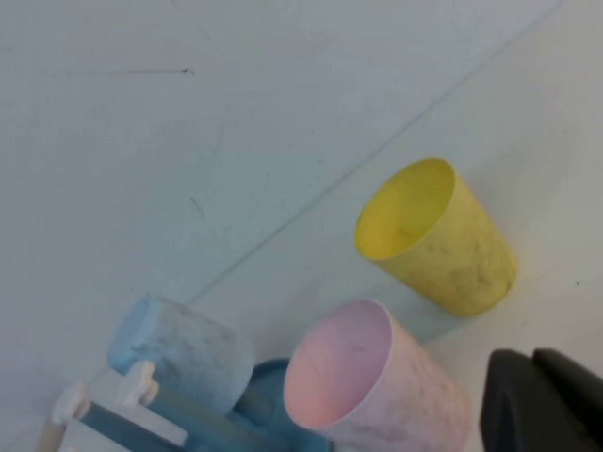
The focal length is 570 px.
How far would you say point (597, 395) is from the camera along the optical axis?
95 millimetres

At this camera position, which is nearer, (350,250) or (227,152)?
(350,250)

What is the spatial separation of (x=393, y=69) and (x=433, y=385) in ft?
1.203

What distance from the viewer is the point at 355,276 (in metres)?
0.487

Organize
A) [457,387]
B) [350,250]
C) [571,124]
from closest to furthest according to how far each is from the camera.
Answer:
[457,387], [571,124], [350,250]

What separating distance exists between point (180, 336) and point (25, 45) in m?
0.335

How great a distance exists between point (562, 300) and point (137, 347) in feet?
0.867

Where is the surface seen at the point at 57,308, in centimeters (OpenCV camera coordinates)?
(-30.7, 8.9, 72.9)

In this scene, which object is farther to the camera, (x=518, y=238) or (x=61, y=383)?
(x=61, y=383)

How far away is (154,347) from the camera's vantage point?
0.379 meters

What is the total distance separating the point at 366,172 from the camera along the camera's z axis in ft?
1.894

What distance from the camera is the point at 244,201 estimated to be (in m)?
0.655

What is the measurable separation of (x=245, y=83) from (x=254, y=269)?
0.649 ft

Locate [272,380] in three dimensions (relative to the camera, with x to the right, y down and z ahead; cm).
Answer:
(-2.2, 11.8, 47.5)

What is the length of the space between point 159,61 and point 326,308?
0.287m

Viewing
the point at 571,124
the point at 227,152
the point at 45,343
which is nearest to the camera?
the point at 571,124

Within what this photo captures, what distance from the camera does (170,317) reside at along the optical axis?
390 millimetres

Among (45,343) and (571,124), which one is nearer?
(571,124)

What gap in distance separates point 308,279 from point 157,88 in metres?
0.242

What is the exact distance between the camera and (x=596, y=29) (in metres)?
0.443

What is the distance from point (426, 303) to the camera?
40.6cm

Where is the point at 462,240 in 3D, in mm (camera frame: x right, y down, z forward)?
(92, 1, 325)

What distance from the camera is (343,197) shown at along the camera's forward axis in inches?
22.92
